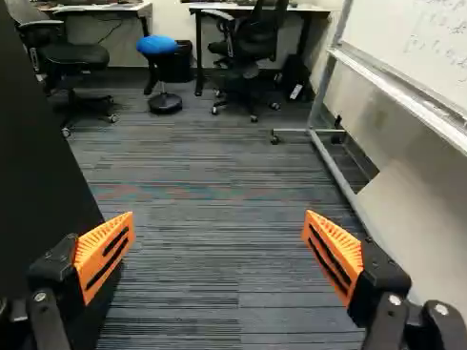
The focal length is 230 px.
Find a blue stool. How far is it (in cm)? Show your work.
Position in the image: (159, 49)
Edges: (157, 35), (161, 113)
Apparent span = √((161 − 157)² + (113 − 35)²) = 78 px
Actual span ≈ 61.5 cm
Distance = focal length × actual span ÷ apparent span = 230 × 61.5 ÷ 78 = 181.3 cm
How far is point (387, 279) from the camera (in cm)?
11.4
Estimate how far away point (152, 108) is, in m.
2.077
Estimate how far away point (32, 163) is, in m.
0.478
